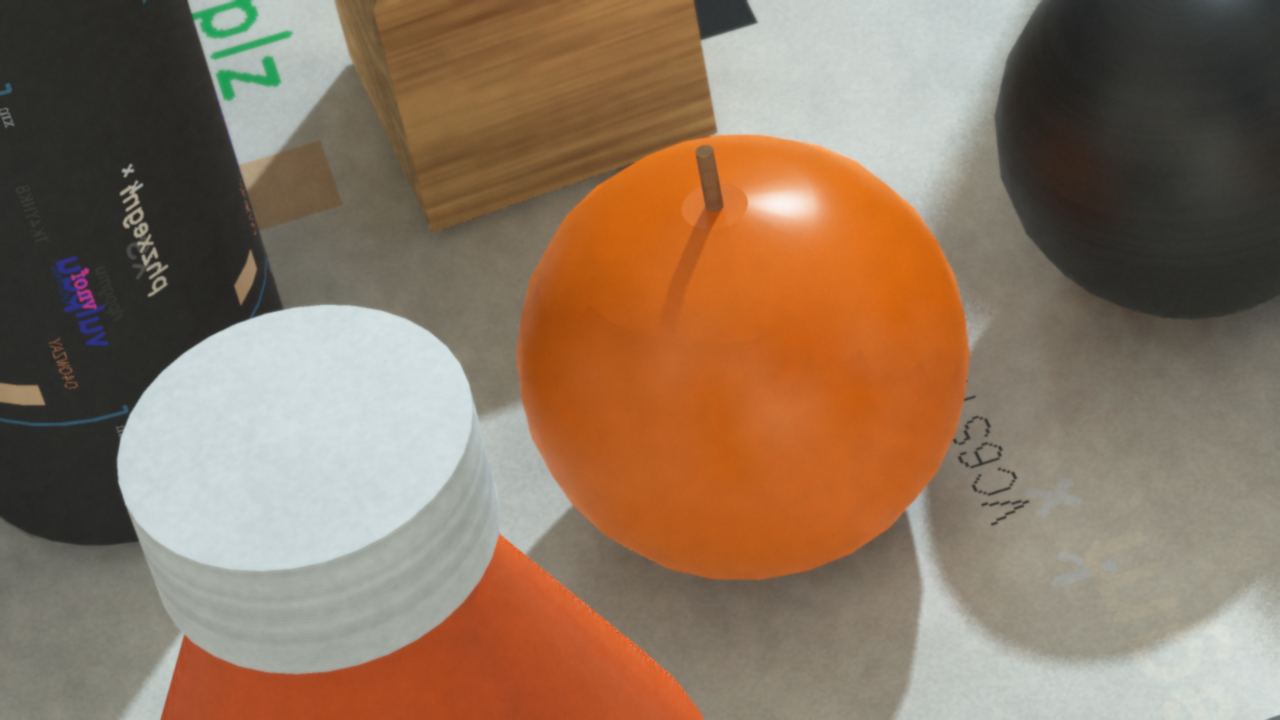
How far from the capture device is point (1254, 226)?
51.2 cm

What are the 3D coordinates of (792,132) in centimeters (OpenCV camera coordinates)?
(2.5, -3.7, 59.0)

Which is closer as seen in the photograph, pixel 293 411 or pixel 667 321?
pixel 293 411

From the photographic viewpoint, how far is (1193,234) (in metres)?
0.51

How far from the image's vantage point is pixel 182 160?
505 mm

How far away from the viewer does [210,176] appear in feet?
1.69

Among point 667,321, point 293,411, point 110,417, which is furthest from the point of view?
point 110,417

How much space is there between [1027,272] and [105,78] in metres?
0.15

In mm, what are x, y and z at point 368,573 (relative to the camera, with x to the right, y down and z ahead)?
(-22, 17, 293)

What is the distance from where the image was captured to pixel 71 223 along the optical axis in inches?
19.55

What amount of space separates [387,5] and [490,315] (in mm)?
53

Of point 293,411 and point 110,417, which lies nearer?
point 293,411

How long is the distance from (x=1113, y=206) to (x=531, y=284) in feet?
0.27

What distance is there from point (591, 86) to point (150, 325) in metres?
0.10

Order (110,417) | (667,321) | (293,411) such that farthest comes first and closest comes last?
1. (110,417)
2. (667,321)
3. (293,411)

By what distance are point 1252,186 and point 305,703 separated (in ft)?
0.79

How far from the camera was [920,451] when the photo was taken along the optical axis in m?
0.50

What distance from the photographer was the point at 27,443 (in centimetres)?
52.7

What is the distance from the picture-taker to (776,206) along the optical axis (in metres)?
0.49

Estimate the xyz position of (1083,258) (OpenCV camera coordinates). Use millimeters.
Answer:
(64, -15, 524)

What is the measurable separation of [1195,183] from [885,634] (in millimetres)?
77

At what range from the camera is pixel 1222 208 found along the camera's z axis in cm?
51.0

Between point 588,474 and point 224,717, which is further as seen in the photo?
point 588,474
